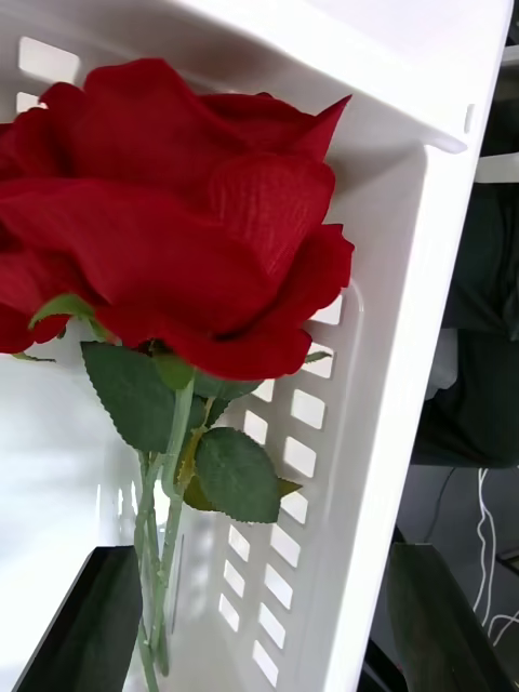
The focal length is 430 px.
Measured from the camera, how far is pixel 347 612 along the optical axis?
0.202 m

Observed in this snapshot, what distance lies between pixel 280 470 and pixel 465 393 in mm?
897

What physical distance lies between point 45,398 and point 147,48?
0.520ft

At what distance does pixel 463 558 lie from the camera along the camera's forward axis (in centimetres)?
212.9

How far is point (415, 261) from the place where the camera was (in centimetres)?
16.9

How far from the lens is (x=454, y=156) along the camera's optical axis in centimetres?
16.5

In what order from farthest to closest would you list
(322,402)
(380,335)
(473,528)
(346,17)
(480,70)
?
(473,528), (480,70), (346,17), (322,402), (380,335)

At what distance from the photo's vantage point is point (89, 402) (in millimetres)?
219

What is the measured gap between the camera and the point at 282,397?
233 mm

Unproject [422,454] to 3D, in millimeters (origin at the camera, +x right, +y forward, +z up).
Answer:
(451, 1136, -288)

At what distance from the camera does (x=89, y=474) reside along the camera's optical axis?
0.749 ft

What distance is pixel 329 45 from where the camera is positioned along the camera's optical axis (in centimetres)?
11.8

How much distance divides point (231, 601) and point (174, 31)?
300 mm

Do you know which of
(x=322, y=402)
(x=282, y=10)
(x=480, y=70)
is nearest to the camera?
(x=282, y=10)

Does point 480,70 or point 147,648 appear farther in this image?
point 480,70

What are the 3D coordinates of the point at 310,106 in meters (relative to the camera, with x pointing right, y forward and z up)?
(0.019, 0.138, 0.079)

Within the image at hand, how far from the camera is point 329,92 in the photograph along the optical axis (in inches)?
5.10

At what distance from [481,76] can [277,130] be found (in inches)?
11.92

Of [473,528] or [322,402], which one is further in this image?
[473,528]

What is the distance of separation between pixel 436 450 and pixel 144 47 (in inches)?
45.18

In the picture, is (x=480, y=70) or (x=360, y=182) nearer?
(x=360, y=182)

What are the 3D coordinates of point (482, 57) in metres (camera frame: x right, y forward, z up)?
(0.173, 0.317, 0.219)

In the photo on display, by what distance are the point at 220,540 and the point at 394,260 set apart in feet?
0.695
